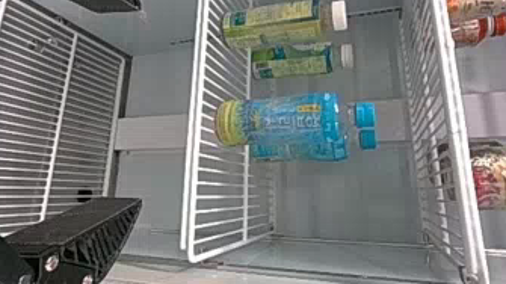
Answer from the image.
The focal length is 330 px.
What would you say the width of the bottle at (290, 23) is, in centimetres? About 5.9 centimetres.
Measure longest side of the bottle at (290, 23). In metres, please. About 0.175 metres.
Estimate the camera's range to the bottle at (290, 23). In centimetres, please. About 45.2 centimetres.
